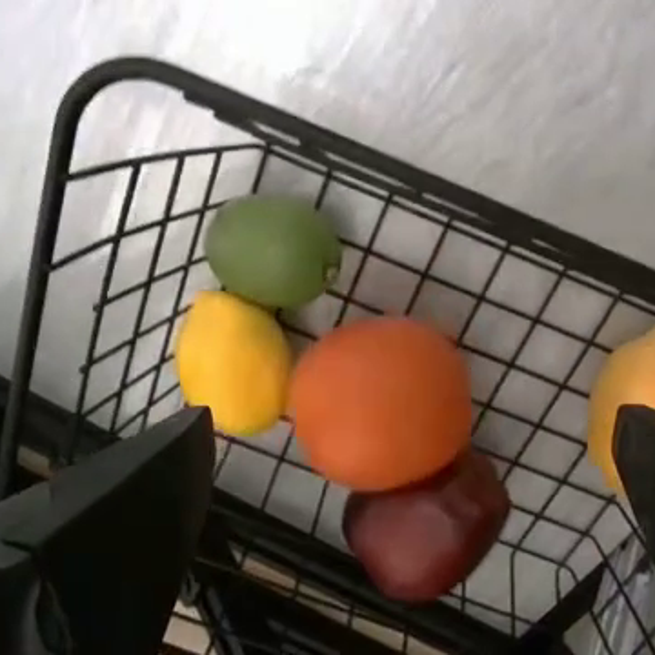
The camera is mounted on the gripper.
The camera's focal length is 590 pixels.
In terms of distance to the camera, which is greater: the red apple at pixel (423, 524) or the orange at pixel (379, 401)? the red apple
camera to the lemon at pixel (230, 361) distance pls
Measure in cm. roughly 23.3 cm
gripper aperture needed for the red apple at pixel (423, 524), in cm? roughly 7.5 cm
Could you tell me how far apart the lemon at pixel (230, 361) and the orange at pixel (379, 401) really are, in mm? roughly 62 mm
